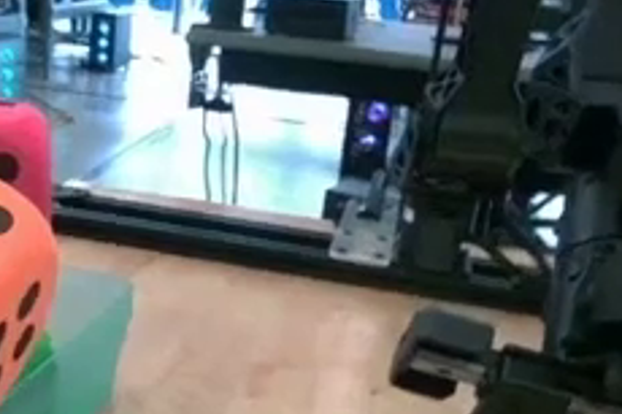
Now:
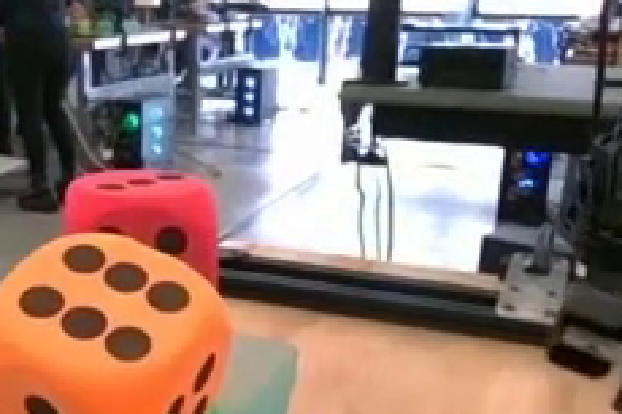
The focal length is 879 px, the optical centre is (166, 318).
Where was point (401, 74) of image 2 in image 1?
[248, 20]
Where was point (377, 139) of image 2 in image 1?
[223, 84]
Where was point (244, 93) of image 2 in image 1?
[98, 39]
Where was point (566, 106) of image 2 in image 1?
[404, 60]
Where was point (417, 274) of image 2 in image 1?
[259, 218]
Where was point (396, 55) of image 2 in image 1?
[243, 3]
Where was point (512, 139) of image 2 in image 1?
[351, 88]
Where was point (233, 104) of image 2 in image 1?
[87, 50]
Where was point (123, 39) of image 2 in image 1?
out of view
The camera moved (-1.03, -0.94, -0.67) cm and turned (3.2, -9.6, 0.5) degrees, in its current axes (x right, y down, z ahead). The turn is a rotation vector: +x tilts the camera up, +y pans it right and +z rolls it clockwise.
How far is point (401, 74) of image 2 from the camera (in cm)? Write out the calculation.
In image 1: (248, 20)
Lens distortion: small
With the camera's turn undone = (248, 20) rotated by (-3.2, 9.6, -0.5) degrees = (395, 65)
Shift in y = 65 - 74 = -9 px, too small to triangulate
Depth ~ 118.0 cm
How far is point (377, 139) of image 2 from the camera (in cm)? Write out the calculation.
In image 1: (223, 84)
Lens distortion: small
With the camera's turn undone = (223, 84) rotated by (-3.2, 9.6, -0.5) degrees = (370, 130)
Shift in y = 130 - 139 = -9 px, too small to triangulate
Depth ~ 117.1 cm
